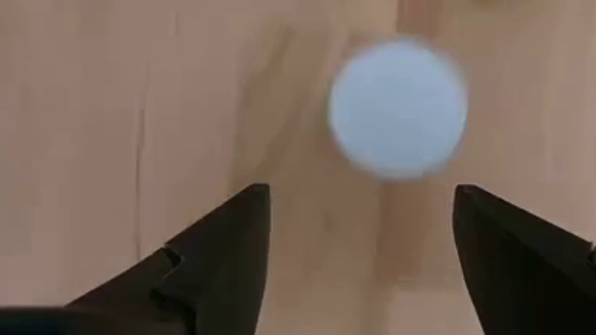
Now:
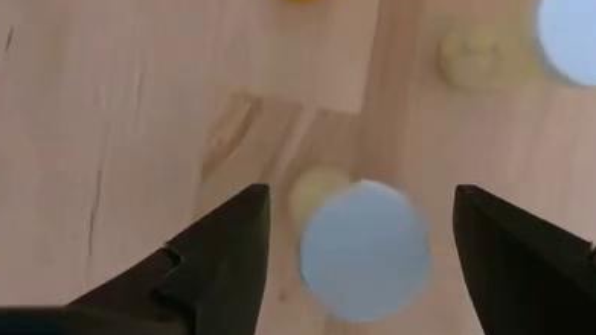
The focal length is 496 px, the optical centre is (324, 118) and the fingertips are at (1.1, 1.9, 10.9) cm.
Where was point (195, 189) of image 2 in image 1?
[236, 113]
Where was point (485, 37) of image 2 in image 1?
out of view
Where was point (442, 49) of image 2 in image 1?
out of view
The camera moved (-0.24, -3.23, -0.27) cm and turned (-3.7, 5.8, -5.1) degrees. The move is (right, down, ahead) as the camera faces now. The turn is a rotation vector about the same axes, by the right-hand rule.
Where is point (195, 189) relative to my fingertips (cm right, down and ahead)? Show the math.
Match in image 1: (236, 113)
Lens distortion: small
Corrected for the turn = (236, 113) rotated by (3.7, -5.8, 5.1) degrees = (185, 70)
Parallax in y = 70 − 189 = -119 px
Pixels from centre = 70 − 118 = -48 px
Depth = (focal length × move down − pixels from centre × move ahead) ÷ parallax = (496 × (-3.23) − (-48) × (-0.27)) ÷ (-119) = (-1602.08 − 12.96) ÷ (-119) = -1615.04 ÷ (-119) = 13.6 cm
Right of the camera = (x − centre x) × depth ÷ focal length = (195 − 324) × 13.6 ÷ 496 = -3.5 cm
Down from the camera = (y − centre y) × depth ÷ focal length = (189 − 118) × 13.6 ÷ 496 = 1.9 cm
From the fingertips = (right, down, depth) − fingertips = (-3.5, 1.9, 13.6) − (1.1, 1.9, 10.9) = (-4.6, 0.0, 2.7) cm
Between the fingers? no
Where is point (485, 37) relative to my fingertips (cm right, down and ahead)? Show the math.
Match in image 1: out of view, so can't triangulate
Estimated depth ≈ 15.9 cm
Right of the camera = (x − centre x) × depth ÷ focal length = (485 − 324) × 15.9 ÷ 496 = 5.2 cm
Down from the camera = (y − centre y) × depth ÷ focal length = (37 − 118) × 15.9 ÷ 496 = -2.6 cm
From the fingertips = (right, down, depth) − fingertips = (5.2, -2.6, 15.9) − (1.1, 1.9, 10.9) = (4.1, -4.5, 5.0) cm
Between the fingers? no
